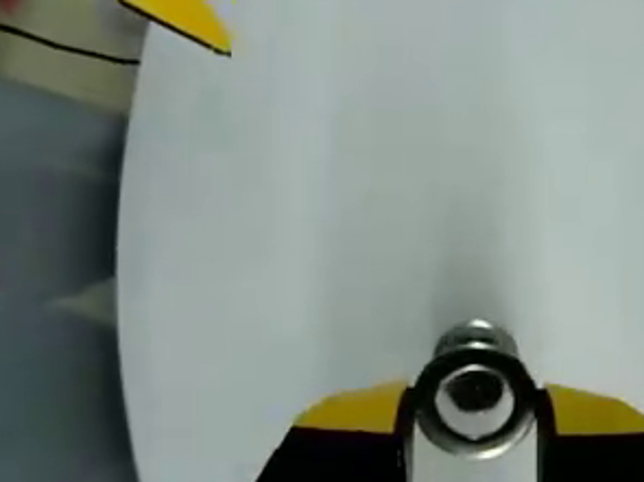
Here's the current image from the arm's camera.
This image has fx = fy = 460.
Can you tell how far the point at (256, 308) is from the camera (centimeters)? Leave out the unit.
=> 23
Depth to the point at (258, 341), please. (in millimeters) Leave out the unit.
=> 229
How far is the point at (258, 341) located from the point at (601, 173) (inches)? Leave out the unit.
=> 7
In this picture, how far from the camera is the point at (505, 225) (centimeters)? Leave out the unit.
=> 20
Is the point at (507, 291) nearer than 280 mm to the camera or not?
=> Yes.
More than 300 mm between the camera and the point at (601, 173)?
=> No.
